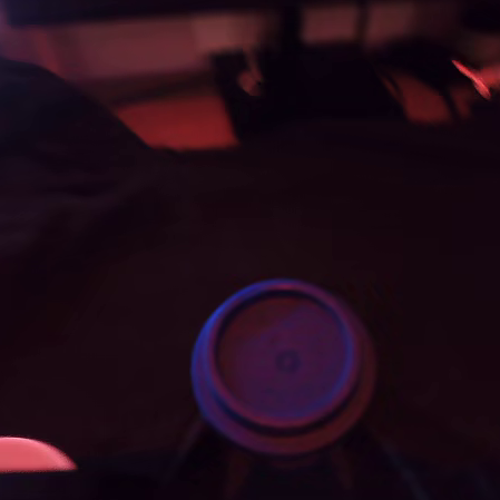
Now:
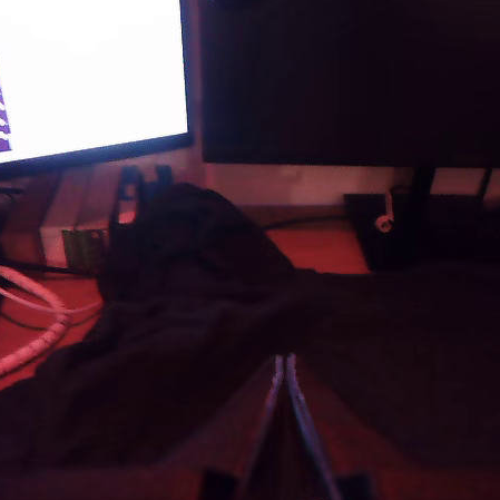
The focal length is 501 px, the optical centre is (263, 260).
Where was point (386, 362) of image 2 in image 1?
[244, 240]
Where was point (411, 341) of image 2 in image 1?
[271, 213]
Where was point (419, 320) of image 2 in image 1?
[280, 189]
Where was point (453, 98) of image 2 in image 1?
out of view
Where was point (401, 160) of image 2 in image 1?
[251, 4]
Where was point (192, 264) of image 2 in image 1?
[20, 158]
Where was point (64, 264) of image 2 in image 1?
out of view
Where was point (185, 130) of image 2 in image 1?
out of view
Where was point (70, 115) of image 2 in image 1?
out of view
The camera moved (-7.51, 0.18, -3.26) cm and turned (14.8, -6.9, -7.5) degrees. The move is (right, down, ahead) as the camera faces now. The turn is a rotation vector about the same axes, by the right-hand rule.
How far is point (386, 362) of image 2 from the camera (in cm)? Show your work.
Match in image 1: (244, 240)
Lens distortion: small
Corrected for the turn = (244, 240) rotated by (-14.8, 6.9, 7.5) degrees = (299, 373)
Disparity in x = 299 − 386 = -87 px
Pixels from centre = 299 − 263 = 36 px
Depth = (focal length × move right − pixels from centre × move ahead) / disparity = (501 × (-7.51) − 36 × (-3.26)) / (-87) = (-3762.51 − (-117.36)) / (-87) = -3645.15 / (-87) = 41.9 cm
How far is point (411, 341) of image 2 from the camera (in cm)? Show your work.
Match in image 1: (271, 213)
Lens distortion: small
Corrected for the turn = (271, 213) rotated by (-14.8, 6.9, 7.5) degrees = (330, 349)
Disparity in x = 330 − 411 = -81 px
Pixels from centre = 330 − 263 = 67 px
Depth = (focal length × move right − pixels from centre × move ahead) / disparity = (501 × (-7.51) − 67 × (-3.26)) / (-81) = (-3762.51 − (-218.42)) / (-81) = -3544.09 / (-81) = 43.8 cm
